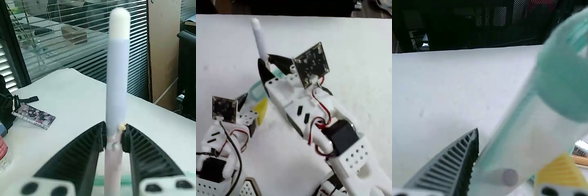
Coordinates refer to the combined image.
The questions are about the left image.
Operator: So which is further, the card located at [33, 115] or the pen located at [117, 66]?
(a) the pen (b) the card
Robot: b
Operator: Let me know the length of the card located at [33, 115].
(a) 3.7 in (b) 2.0 in
Robot: a
